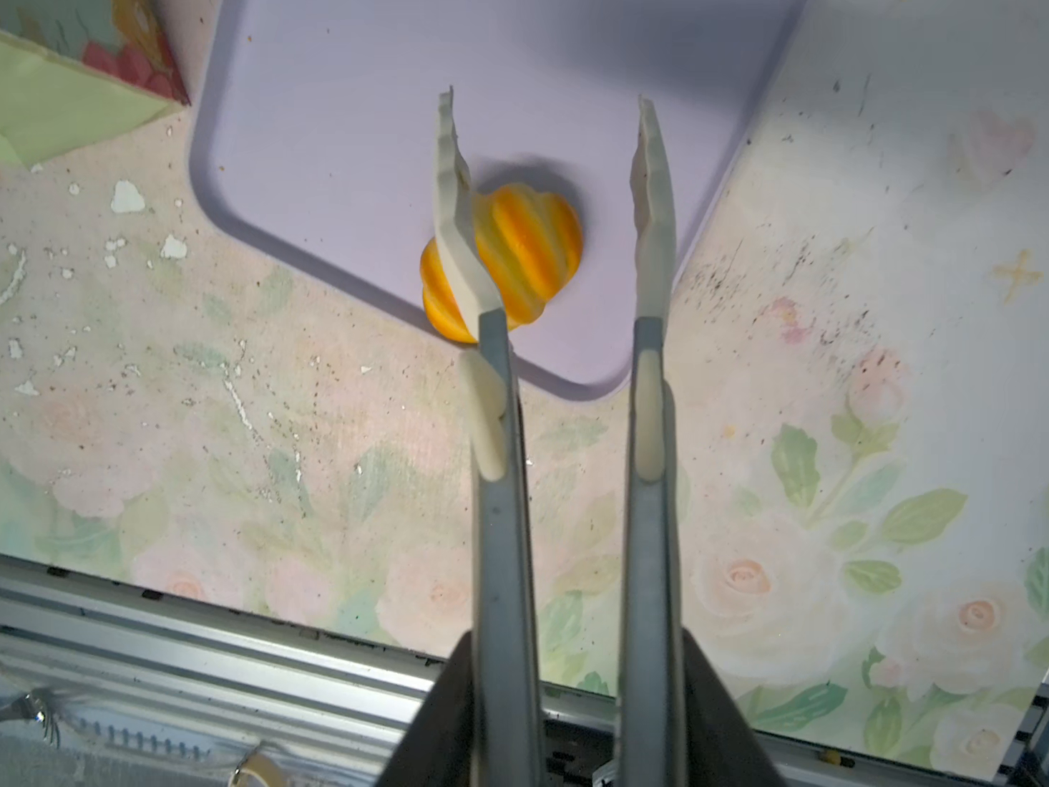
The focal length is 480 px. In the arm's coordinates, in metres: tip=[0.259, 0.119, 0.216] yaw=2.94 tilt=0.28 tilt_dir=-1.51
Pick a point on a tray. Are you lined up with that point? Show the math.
Tray: pixel (354, 39)
Spot straight below the gripper: (588, 400)
Gap right in the image ≈ -0.125 m
Gap up in the image ≈ 0.181 m
Image right, in the arm's axes = (cos(yaw), sin(yaw)) = (cos(2.94), sin(2.94)) = (-0.980, 0.200)
Image up, in the arm's axes = (-sin(yaw), cos(yaw)) = (-0.200, -0.980)
Move = gap right × image right + gap up × image up = -0.125 × (-0.980, 0.200) + 0.181 × (-0.200, -0.980) = (0.086, -0.202) m
Target = tip + move = (0.259, 0.119) + (0.086, -0.202) = (0.345, -0.083) m
Distance to move = √(0.086² + (-0.202)²) = 0.220 m
Lined up (within 0.02 m)? 0.220 ≥ 0.02, so no
